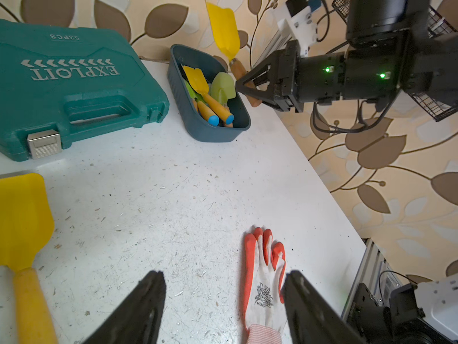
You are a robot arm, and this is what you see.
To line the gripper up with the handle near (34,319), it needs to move 18.5 centimetres left.
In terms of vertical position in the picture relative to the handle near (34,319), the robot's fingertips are further up.
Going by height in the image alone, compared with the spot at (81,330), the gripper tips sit higher.
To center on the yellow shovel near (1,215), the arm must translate left.
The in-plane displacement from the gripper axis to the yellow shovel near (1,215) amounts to 24.6 centimetres left and 4.7 centimetres down.
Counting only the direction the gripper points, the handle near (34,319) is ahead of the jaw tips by 4.3 centimetres.
